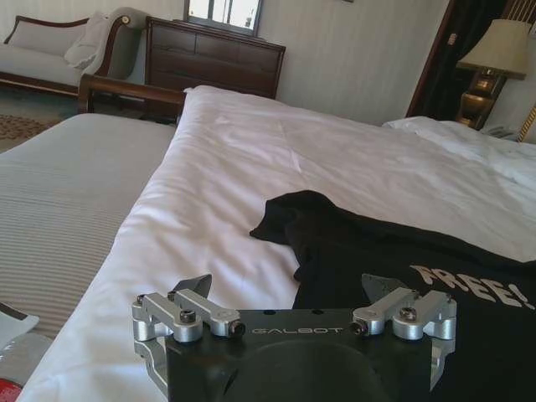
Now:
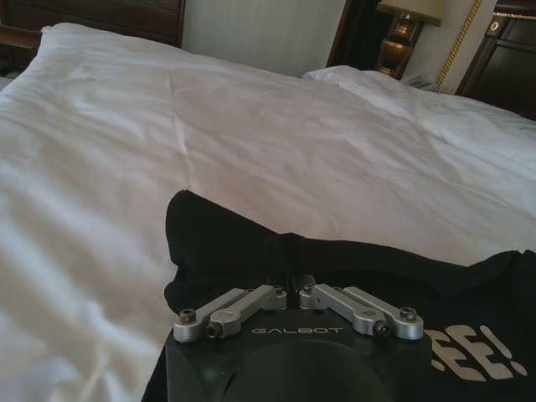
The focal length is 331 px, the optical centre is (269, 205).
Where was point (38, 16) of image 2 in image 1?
[170, 78]
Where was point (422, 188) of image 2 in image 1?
[480, 210]
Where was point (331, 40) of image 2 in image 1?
[411, 93]
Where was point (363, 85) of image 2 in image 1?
[440, 133]
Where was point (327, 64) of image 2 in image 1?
[406, 115]
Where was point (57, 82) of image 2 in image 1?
[211, 125]
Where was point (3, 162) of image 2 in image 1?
[204, 168]
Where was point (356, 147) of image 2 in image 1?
[425, 179]
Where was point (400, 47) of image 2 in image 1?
[481, 99]
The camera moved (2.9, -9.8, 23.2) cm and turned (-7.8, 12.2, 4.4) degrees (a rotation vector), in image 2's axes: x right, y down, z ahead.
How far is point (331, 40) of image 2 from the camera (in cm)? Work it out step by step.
In image 1: (411, 93)
Lens distortion: small
Without the rotation = (411, 93) rotated by (7.8, -12.2, -4.4) degrees = (329, 41)
Shift in x = 329 - 331 = -2 px, too small to triangulate
Estimated depth ≈ 341.0 cm
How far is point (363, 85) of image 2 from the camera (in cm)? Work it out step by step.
In image 1: (440, 133)
Lens distortion: small
Without the rotation = (440, 133) rotated by (7.8, -12.2, -4.4) degrees = (356, 82)
Shift in x = 356 - 363 = -7 px, too small to triangulate
Estimated depth ≈ 141.1 cm
